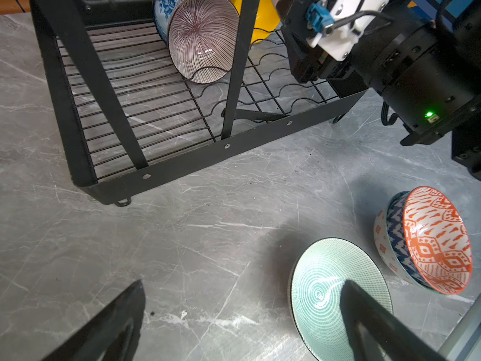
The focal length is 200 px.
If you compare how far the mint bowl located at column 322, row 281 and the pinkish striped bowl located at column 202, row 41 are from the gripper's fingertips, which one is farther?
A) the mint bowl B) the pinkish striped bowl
B)
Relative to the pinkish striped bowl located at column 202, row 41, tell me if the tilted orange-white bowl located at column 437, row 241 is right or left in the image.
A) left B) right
B)
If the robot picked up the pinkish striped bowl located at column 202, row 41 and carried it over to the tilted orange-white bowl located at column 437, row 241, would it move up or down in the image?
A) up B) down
B)
